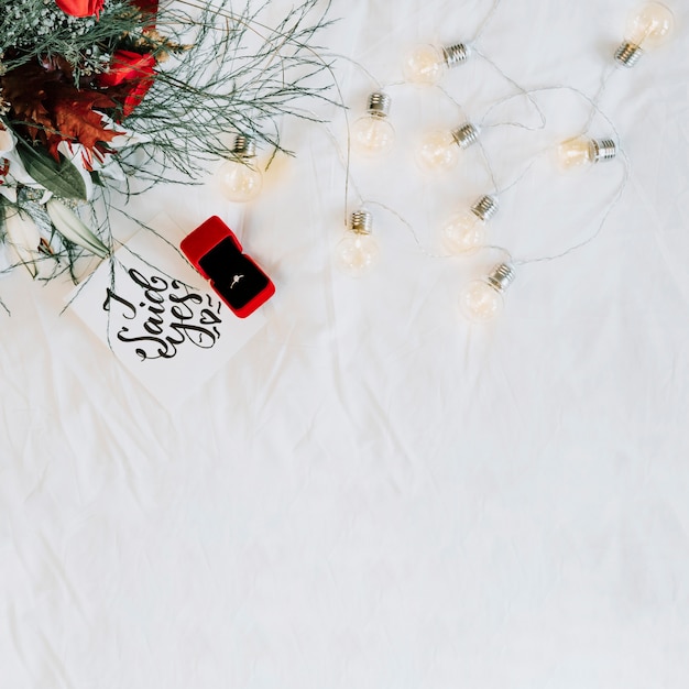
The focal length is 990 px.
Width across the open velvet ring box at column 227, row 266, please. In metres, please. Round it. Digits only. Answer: 0.05
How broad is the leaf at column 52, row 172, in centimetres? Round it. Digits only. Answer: 3
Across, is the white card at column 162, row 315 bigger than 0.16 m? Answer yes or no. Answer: no
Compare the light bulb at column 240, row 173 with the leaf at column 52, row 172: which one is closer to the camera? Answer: leaf
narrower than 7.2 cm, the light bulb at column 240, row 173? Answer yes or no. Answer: yes
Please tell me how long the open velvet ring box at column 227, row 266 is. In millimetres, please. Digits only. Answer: 103
